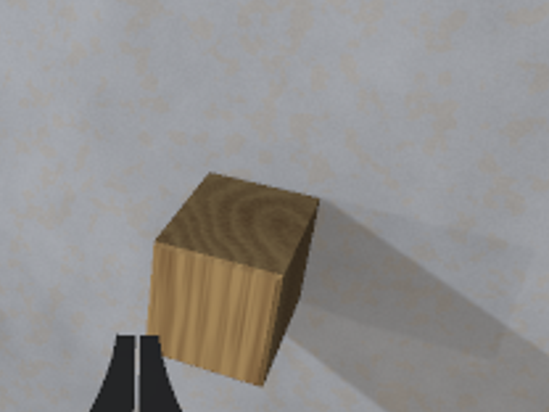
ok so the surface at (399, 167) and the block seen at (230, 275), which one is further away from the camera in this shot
the surface at (399, 167)
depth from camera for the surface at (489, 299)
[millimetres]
228 millimetres
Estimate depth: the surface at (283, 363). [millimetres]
254 millimetres
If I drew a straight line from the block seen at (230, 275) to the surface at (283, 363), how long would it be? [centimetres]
7.3 centimetres
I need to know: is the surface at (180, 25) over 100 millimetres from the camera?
yes
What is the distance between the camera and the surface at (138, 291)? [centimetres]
25.6 centimetres
